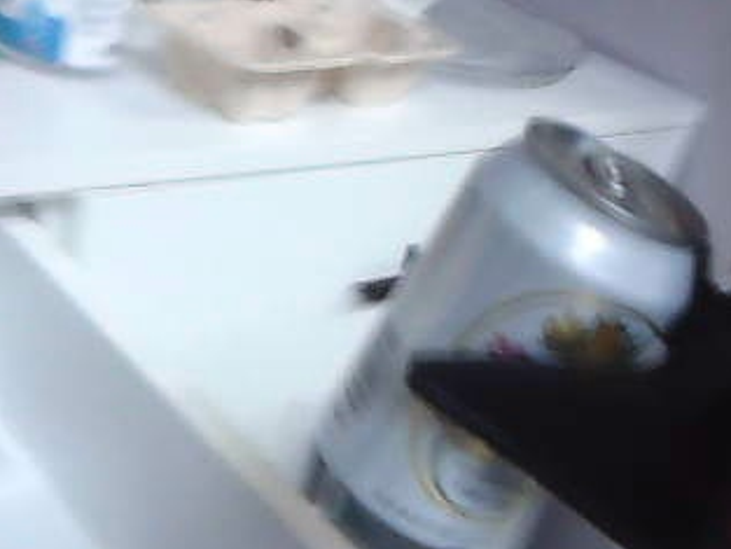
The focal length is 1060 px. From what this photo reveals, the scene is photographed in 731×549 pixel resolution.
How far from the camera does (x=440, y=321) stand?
0.280 m

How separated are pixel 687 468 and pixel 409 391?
0.070 metres

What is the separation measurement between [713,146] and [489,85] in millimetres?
228

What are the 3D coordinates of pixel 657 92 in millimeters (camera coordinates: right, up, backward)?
(251, 156, -939)

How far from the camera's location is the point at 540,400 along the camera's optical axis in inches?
10.42

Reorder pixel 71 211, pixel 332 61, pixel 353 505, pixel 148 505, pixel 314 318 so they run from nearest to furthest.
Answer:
pixel 353 505, pixel 148 505, pixel 71 211, pixel 332 61, pixel 314 318

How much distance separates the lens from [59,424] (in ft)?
1.725

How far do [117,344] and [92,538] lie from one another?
0.356ft

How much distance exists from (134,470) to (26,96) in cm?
23.3

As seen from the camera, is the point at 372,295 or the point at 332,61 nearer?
the point at 332,61

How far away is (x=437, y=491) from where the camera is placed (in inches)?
11.57

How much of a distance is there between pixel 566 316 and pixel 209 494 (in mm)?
222

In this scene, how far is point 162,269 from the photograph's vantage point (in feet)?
2.011

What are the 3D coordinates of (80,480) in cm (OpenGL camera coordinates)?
(-14.2, -10.2, -51.7)

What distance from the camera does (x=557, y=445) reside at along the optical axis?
0.868ft

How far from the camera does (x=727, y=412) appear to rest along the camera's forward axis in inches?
10.06

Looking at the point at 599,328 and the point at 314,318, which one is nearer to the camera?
the point at 599,328

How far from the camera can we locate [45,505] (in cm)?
52.7

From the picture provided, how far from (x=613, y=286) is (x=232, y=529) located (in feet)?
0.736

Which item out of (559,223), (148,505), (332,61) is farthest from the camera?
(332,61)

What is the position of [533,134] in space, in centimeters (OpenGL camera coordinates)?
(4.4, 3.6, -28.1)

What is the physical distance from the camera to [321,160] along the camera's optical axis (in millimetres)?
659

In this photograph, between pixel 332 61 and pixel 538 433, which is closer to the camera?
pixel 538 433
